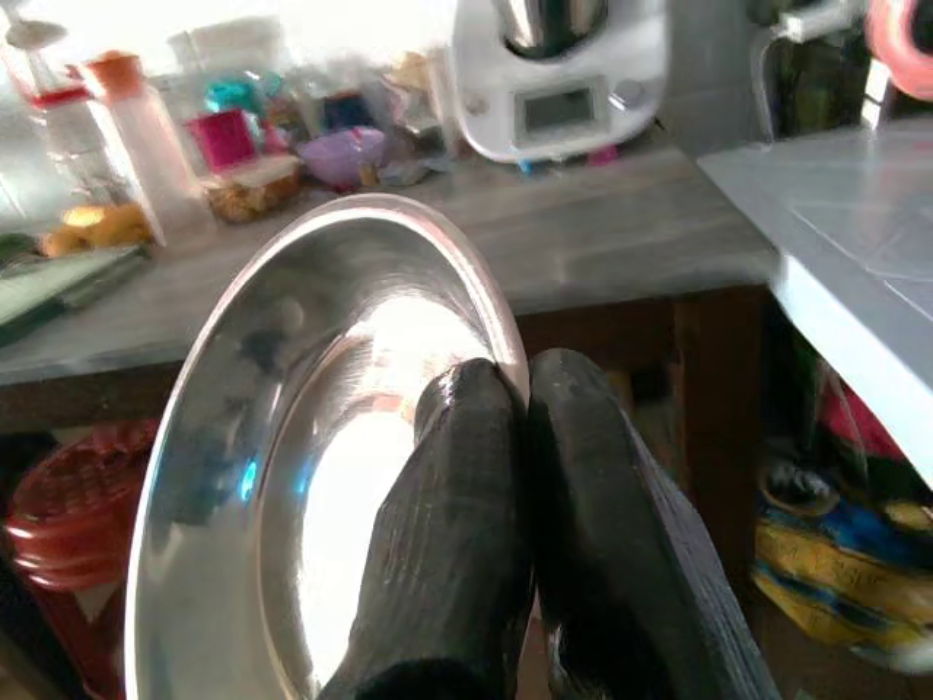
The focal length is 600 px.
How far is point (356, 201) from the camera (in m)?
0.142
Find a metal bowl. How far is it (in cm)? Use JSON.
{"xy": [286, 438], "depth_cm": 19.2}
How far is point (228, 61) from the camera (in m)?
1.050
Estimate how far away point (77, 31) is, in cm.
106.5
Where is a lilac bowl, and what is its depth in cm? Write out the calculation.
Location: (336, 156)
Opposite edges: (308, 168), (384, 149)
Apparent size = √((384 − 308)² + (168 − 149)²) = 78 px
Actual size ≈ 12.3 cm
Depth = focal length × actual size ÷ apparent size = 600 × 12.3 ÷ 78 = 94.6 cm
